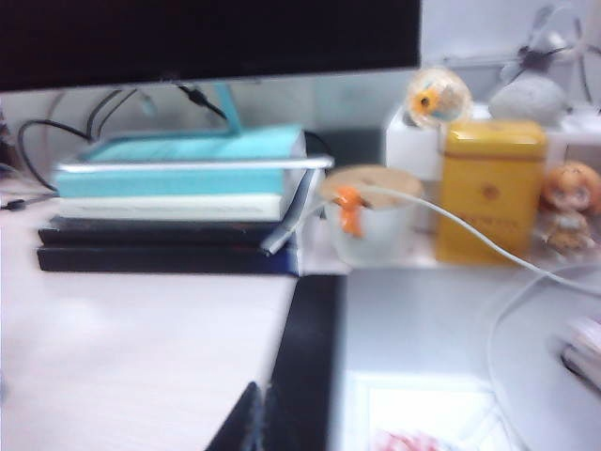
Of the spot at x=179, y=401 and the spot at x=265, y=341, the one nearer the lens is the spot at x=179, y=401.
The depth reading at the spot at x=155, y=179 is 45.4 centimetres.
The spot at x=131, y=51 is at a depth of 46.4 centimetres.
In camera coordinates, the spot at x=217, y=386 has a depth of 31.7 centimetres.
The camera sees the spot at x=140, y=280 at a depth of 45.0 centimetres.
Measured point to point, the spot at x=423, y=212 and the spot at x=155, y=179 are 29.1 centimetres apart.
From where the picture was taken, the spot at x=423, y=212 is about 46.6 centimetres away.
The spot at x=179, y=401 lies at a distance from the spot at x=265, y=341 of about 8.1 centimetres.
